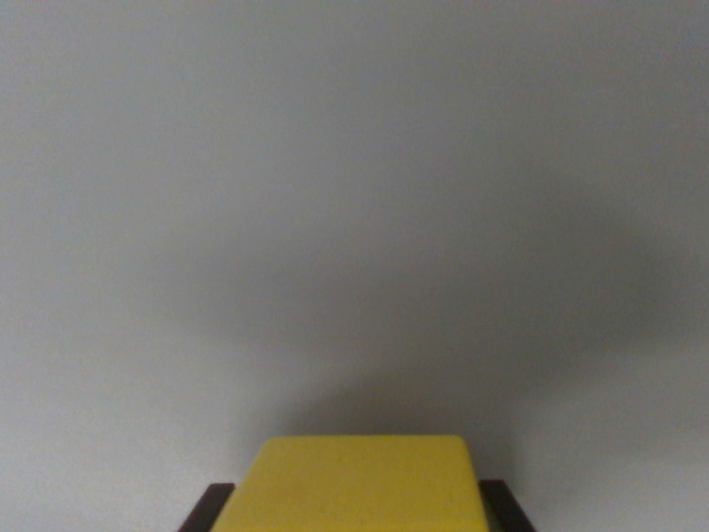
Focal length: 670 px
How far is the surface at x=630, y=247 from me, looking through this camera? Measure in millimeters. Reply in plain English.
Along the camera's viewing axis, the surface at x=630, y=247 is 146 mm out.

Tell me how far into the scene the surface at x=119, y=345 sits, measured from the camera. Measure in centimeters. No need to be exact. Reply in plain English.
Relative to the camera, the surface at x=119, y=345 sits at a depth of 16 cm.

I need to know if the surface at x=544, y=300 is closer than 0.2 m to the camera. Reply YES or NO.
YES.

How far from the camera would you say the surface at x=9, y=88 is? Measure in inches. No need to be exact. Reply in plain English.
From where the picture was taken, the surface at x=9, y=88 is about 6 in away.

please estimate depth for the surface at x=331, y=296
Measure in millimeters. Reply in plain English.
From where the picture was taken, the surface at x=331, y=296 is about 153 mm away.

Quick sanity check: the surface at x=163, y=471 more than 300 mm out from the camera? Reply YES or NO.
NO.

